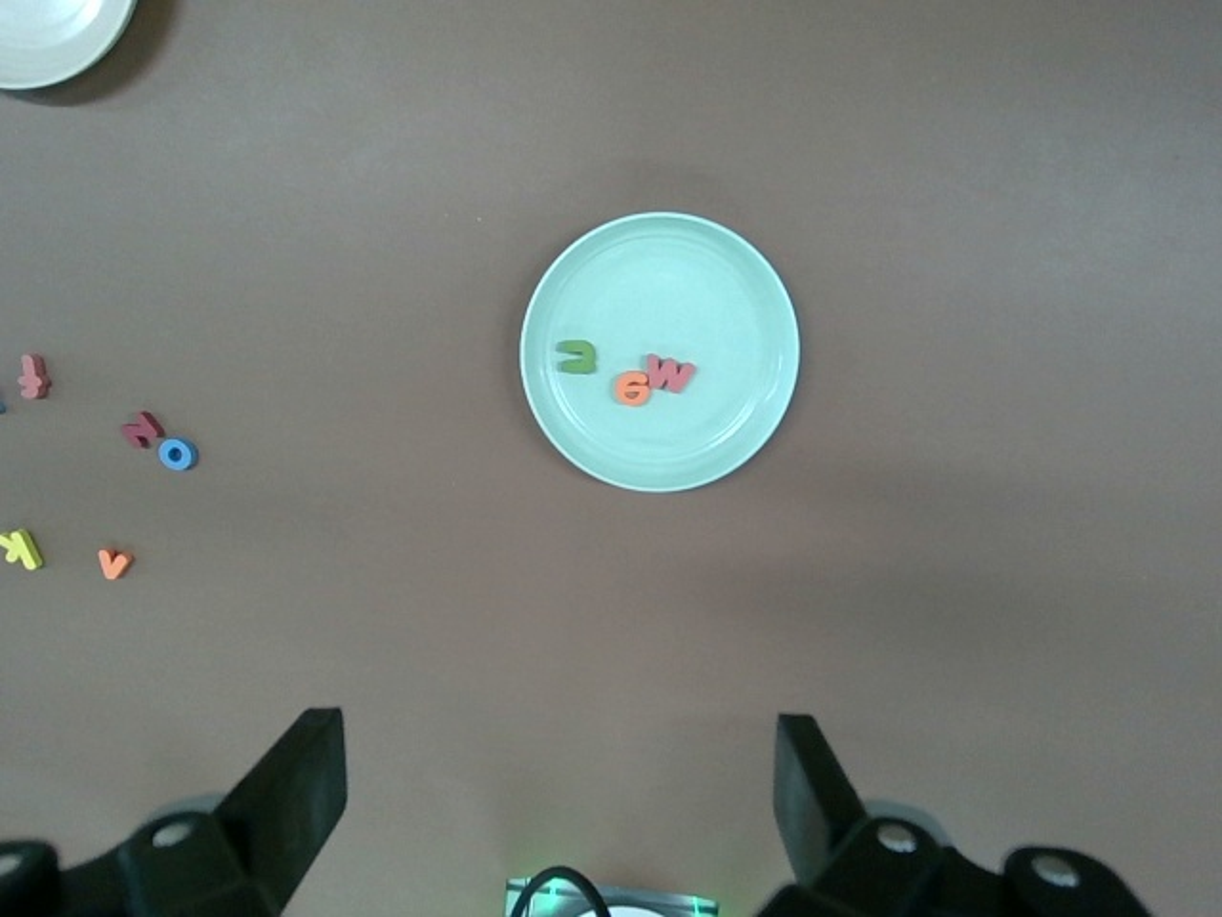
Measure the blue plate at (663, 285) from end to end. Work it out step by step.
Actual span ≈ 19.9 cm
Edge pixels: (520, 351), (799, 351)
Apparent span = 799 − 520 = 279 px
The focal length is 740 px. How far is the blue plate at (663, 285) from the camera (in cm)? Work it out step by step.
Distance = focal length × actual span ÷ apparent span = 740 × 19.9 ÷ 279 = 52.8 cm
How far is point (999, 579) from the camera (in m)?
0.591
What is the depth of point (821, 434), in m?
0.564
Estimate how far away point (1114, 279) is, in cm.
53.2
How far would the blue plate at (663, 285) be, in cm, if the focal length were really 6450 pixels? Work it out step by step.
Distance = focal length × actual span ÷ apparent span = 6450 × 19.9 ÷ 279 = 460.1 cm
